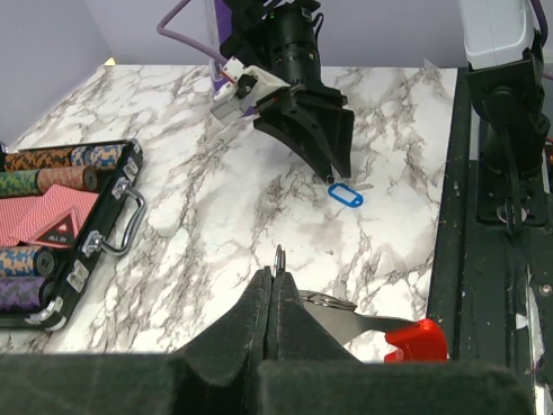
range to pixel (315,203) (millimeters) ... 543
range to pixel (159,137) (millimeters) ... 711
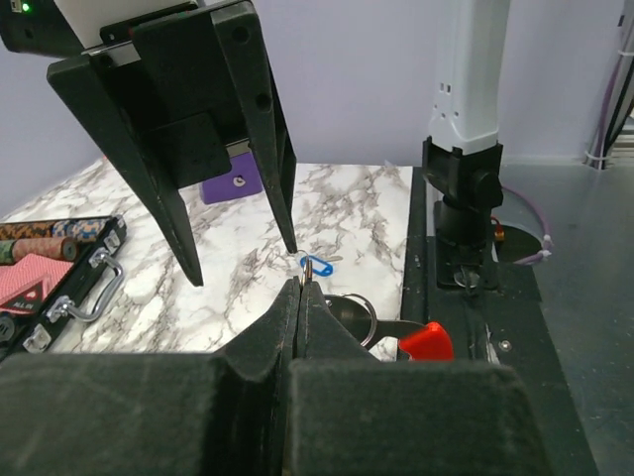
range to pixel (142,305) (millimeters) ... 473
range to pixel (616,353) (millimeters) ... 367
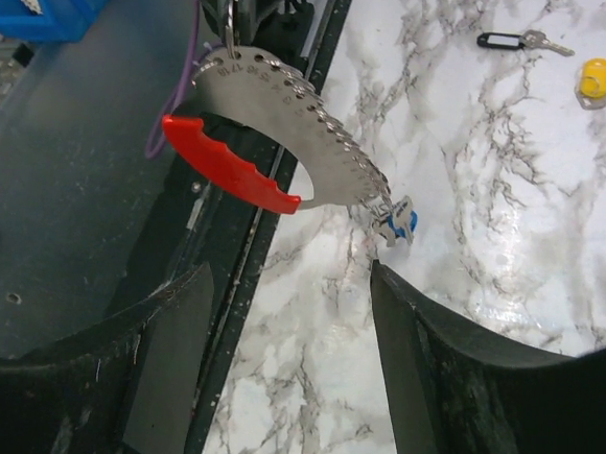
range to pixel (212,364) (millimeters) ... 368
range to pixel (12,353) (millimeters) ... 432
